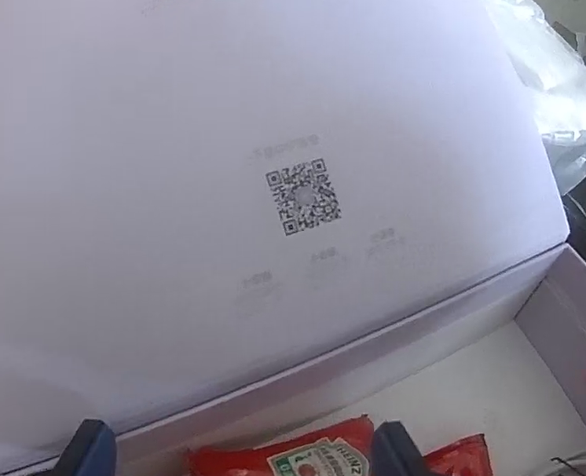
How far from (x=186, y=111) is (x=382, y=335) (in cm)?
8.9

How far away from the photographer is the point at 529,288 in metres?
0.19

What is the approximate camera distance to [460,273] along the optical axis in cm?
15.6

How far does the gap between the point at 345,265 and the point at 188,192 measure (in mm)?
50

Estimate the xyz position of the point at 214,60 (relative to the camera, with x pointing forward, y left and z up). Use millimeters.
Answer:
(136, 22, 54)

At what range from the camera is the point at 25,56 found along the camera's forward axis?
11.9cm

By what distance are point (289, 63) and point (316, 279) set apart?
0.219ft

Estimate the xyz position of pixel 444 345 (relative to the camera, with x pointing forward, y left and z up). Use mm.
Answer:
(185, -62, -42)

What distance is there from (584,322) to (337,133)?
131 mm

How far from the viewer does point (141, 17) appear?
13.1 cm

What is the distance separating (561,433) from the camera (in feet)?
0.58

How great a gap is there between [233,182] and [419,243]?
6.2cm

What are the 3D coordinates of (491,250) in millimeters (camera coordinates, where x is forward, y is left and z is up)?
(161, -70, -3)

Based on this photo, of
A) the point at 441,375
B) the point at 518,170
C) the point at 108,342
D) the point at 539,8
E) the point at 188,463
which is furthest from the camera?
the point at 539,8

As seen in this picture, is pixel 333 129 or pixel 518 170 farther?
pixel 518 170

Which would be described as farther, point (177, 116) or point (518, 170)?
point (518, 170)

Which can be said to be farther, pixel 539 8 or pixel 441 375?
pixel 539 8

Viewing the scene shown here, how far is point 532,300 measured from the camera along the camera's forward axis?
0.661 feet

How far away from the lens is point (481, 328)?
196mm

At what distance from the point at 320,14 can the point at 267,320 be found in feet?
0.33

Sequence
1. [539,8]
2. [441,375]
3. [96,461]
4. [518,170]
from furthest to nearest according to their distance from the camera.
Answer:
[539,8], [441,375], [518,170], [96,461]

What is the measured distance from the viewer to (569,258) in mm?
176

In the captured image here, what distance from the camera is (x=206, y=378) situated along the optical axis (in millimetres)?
125
